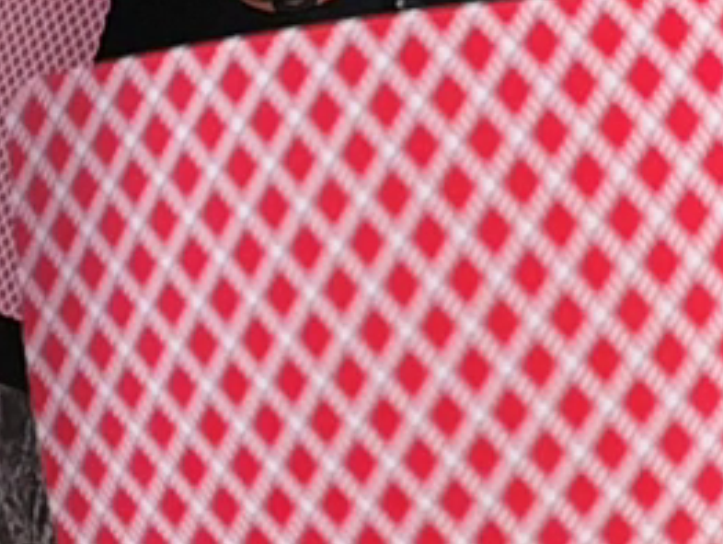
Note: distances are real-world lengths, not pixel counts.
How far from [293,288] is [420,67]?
0.050ft

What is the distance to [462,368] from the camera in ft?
0.184

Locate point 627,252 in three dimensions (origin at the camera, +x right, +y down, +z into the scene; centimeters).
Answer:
(1.5, -0.1, 5.3)

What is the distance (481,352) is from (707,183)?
1.7 centimetres

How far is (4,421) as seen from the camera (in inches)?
9.88

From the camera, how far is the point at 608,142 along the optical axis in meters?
0.053

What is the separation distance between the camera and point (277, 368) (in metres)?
0.059

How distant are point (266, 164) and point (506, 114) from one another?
1.5 cm

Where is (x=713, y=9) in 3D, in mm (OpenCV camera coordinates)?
(20, -15, 50)

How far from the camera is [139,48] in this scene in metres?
0.233

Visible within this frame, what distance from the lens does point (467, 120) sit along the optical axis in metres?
0.054

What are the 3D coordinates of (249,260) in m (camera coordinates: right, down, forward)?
(-0.007, -0.001, 0.058)

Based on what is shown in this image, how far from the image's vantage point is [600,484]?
0.055m

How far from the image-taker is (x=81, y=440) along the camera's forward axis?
0.208ft

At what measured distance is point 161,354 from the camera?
0.061m

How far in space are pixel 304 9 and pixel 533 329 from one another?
0.184m

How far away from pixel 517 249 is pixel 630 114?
0.010 m
